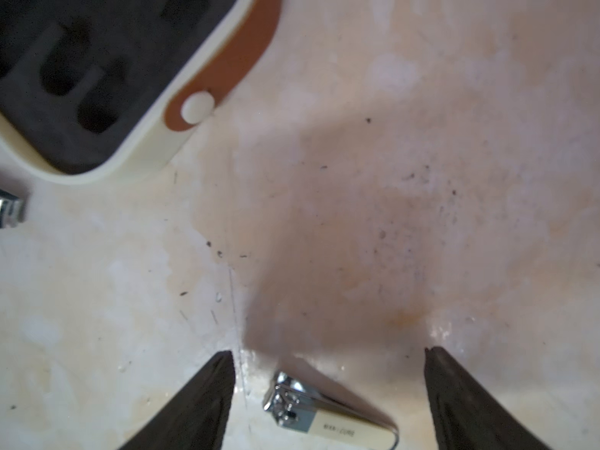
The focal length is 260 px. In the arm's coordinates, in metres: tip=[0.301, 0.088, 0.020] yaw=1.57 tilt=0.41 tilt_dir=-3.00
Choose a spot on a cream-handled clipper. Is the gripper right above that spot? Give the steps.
Cream-handled clipper: pixel (330, 413)
Spot straight below the gripper: (326, 356)
Error right in the picture ~ 0.002 m
Error up in the picture ~ -0.018 m
Picture right, in the arm's axes = (cos(yaw), sin(yaw)) = (cos(1.57), sin(1.57)) = (0.001, 1.000)
Picture up, in the arm's axes = (-sin(yaw), cos(yaw)) = (-1.000, 0.001)
Move = error right * picture right + error up * picture up = 0.002 * (0.001, 1.000) + (-0.018) * (-1.000, 0.001) = (0.018, 0.002) m
New position = tip + move = (0.301, 0.088) + (0.018, 0.002) = (0.319, 0.090) m
Length of the move = sqrt(0.018**2 + 0.002**2) = 0.018 m
Lined up (within 0.02 m)? 0.018 < 0.02, so yes
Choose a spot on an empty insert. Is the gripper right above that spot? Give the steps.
Empty insert: pixel (56, 79)
Spot straight below the gripper: (326, 356)
Error right in the picture ~ -0.088 m
Error up in the picture ~ 0.096 m
Picture right, in the arm's axes = (cos(yaw), sin(yaw)) = (cos(1.57), sin(1.57)) = (0.001, 1.000)
Picture up, in the arm's axes = (-sin(yaw), cos(yaw)) = (-1.000, 0.001)
Move = error right * picture right + error up * picture up = -0.088 * (0.001, 1.000) + 0.096 * (-1.000, 0.001) = (-0.096, -0.088) m
New position = tip + move = (0.301, 0.088) + (-0.096, -0.088) = (0.205, 0.000) m
Length of the move = sqrt((-0.096)**2 + (-0.088)**2) = 0.130 m
Lined up (within 0.02 m)? 0.130 >= 0.02, so no
